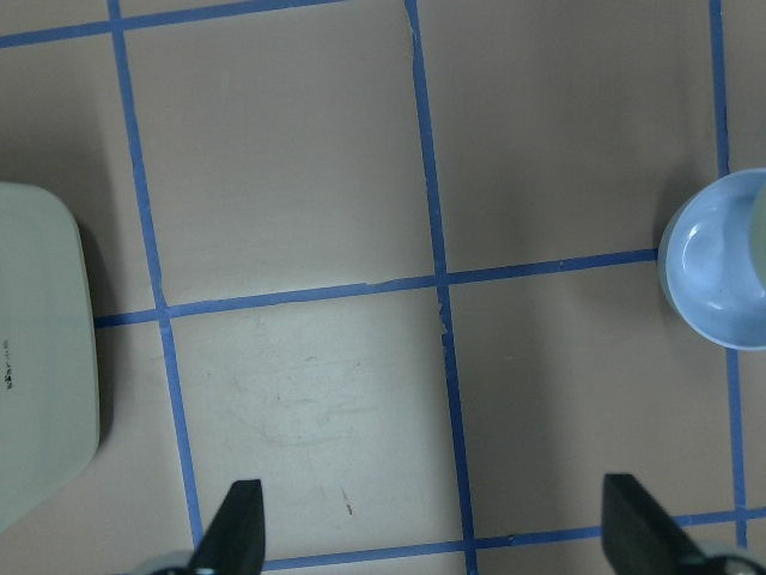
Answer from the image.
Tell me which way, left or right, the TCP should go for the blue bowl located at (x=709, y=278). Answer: right
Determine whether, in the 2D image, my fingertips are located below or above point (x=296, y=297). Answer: below
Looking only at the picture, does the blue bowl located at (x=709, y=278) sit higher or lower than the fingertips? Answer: higher
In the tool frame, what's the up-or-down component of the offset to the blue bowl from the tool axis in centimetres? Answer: up: 3.2
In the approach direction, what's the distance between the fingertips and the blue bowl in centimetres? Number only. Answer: 31.4
